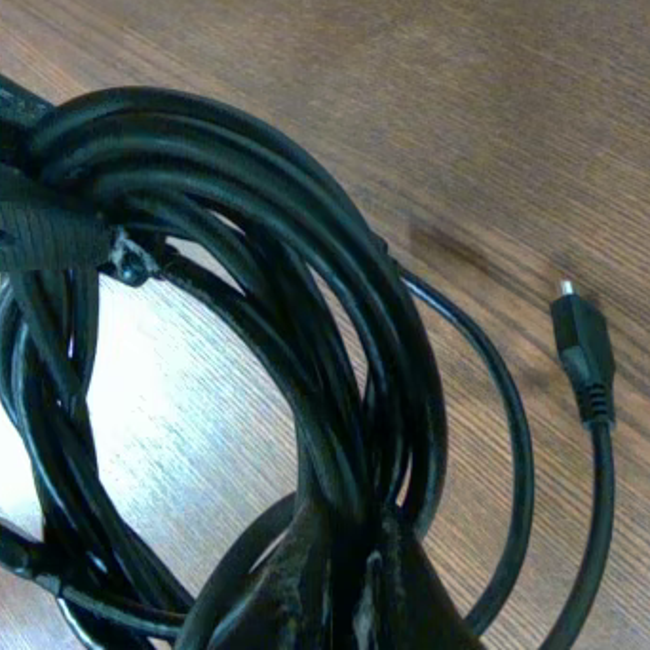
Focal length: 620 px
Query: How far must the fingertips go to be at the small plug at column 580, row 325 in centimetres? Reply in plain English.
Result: It's 13.2 cm.
